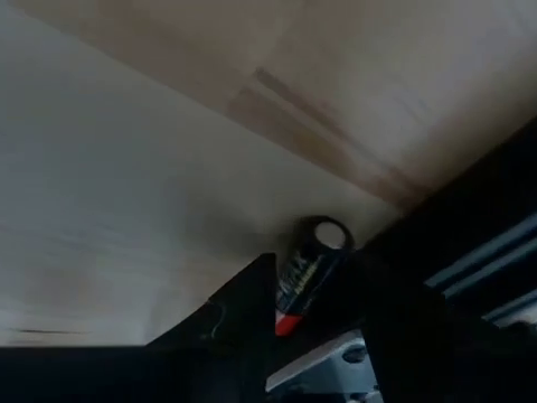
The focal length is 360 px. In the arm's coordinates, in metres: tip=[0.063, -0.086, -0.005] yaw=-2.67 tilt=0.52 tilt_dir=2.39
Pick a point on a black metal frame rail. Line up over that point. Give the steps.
Black metal frame rail: pixel (521, 224)
Where the gripper would land: (313, 265)
Gap right in the picture ≈ 0.057 m
Gap up in the picture ≈ 0.016 m
Picture right, in the arm's axes = (cos(yaw), sin(yaw)) = (cos(-2.67), sin(-2.67)) = (-0.891, -0.454)
Picture up, in the arm's axes = (-sin(yaw), cos(yaw)) = (0.454, -0.891)
Move = gap right × picture right + gap up × picture up = 0.057 × (-0.891, -0.454) + 0.016 × (0.454, -0.891) = (-0.044, -0.040) m
Target = tip + move = (0.063, -0.086) + (-0.044, -0.040) = (0.019, -0.126) m
Distance to move = √((-0.044)² + (-0.040)²) = 0.059 m
Already lined up (within 0.02 m)? 0.059 ≥ 0.02, so no
